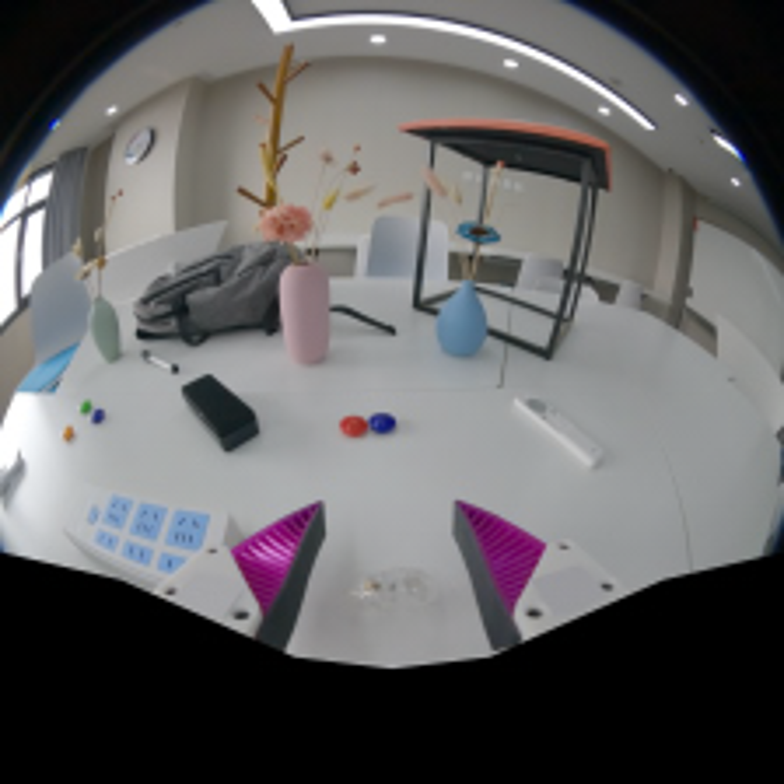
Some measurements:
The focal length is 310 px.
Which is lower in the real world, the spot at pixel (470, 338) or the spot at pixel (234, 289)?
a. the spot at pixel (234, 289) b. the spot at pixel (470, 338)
b
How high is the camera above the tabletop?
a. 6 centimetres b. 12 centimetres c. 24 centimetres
c
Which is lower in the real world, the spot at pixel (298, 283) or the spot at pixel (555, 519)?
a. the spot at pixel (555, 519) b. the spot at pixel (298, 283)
a
